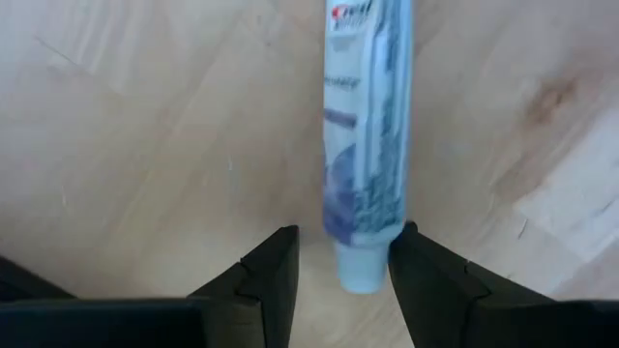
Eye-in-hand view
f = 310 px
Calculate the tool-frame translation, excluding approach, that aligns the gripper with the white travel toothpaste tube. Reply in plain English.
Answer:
Move the gripper 0.2 cm to the right and 6.1 cm up.
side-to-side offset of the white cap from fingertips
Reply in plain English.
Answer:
Should be 0.4 cm to the right.
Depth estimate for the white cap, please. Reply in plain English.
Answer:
It's roughly 8.6 cm from the lens.
